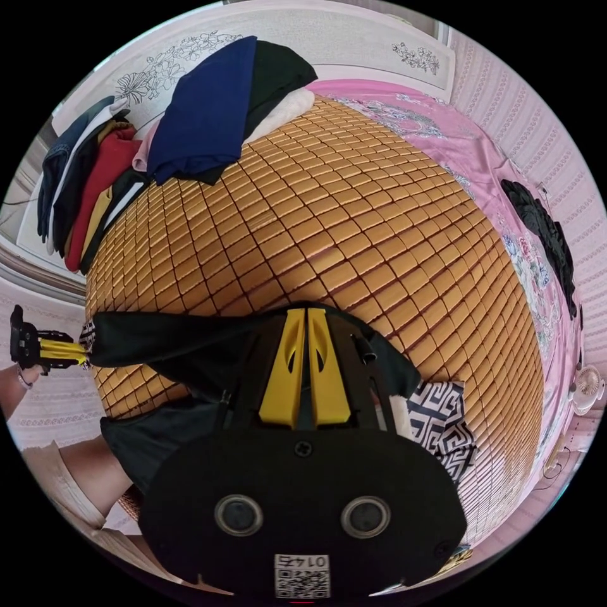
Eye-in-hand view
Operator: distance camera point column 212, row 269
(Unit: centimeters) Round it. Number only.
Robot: 23
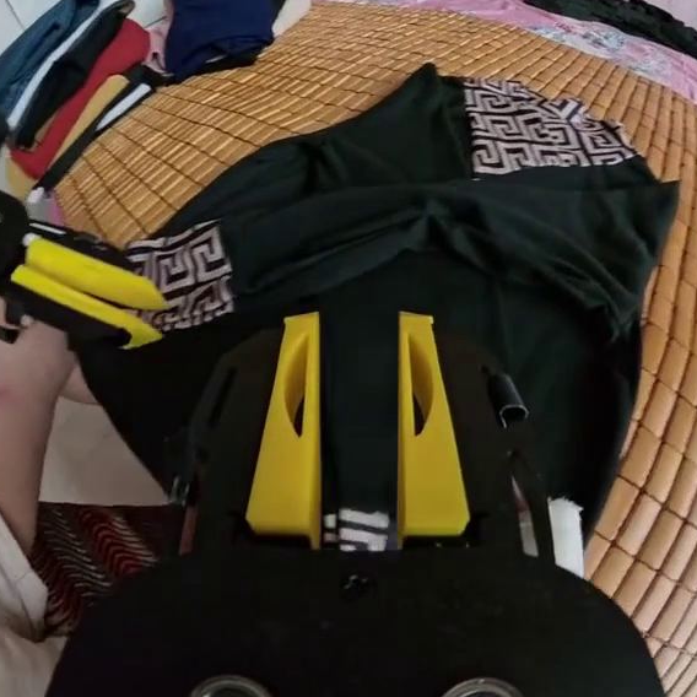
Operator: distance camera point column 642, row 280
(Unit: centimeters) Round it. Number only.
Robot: 24
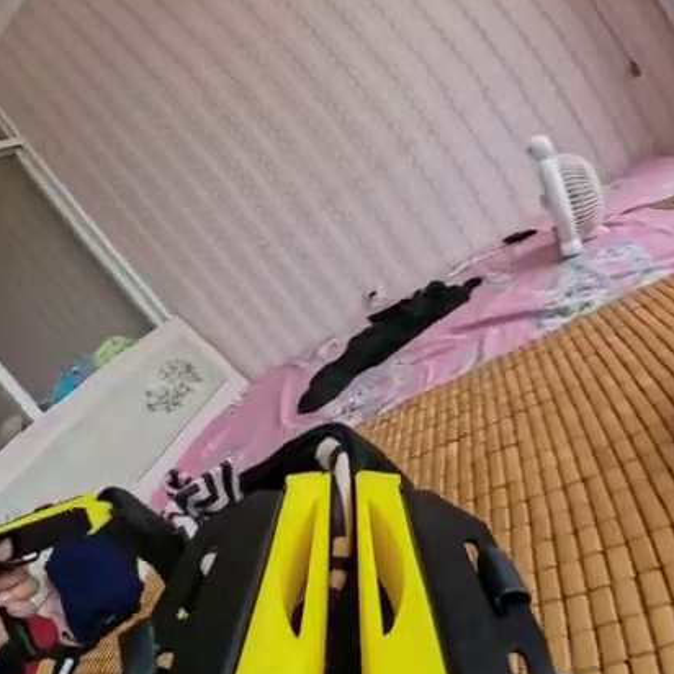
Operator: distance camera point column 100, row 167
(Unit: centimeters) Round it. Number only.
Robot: 239
